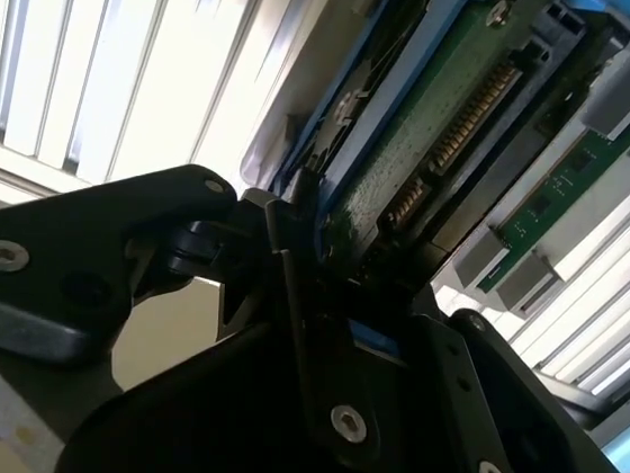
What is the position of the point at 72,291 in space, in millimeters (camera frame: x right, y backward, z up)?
(-38, -69, -8)

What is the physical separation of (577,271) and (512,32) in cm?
25.7

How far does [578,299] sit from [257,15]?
27.5 cm

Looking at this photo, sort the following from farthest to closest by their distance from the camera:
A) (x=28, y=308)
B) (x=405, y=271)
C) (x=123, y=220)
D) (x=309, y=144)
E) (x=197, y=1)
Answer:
(x=197, y=1), (x=309, y=144), (x=405, y=271), (x=123, y=220), (x=28, y=308)

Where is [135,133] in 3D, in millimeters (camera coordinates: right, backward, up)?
(-101, -248, 58)

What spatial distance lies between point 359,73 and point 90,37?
0.491ft

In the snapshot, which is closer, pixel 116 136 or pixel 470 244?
pixel 116 136

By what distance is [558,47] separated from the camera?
84 mm

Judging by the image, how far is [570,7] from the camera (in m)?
0.082

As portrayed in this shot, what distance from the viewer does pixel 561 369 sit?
34.3 centimetres

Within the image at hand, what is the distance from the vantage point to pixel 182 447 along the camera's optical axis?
6.1 cm

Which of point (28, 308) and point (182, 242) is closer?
point (28, 308)

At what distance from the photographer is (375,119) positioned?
0.389 feet

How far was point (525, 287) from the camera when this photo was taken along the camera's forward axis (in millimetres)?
270

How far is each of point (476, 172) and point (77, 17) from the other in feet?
0.709

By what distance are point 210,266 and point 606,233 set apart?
269 mm

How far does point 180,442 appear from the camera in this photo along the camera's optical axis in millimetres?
61

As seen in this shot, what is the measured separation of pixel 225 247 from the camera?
10.7 cm

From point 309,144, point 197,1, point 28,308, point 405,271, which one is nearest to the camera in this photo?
point 28,308

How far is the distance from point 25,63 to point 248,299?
21.2 cm

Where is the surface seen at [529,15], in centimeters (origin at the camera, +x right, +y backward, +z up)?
(4.1, -8.3, 4.2)

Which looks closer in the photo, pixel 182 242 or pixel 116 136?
pixel 182 242

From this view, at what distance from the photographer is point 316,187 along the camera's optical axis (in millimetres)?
139
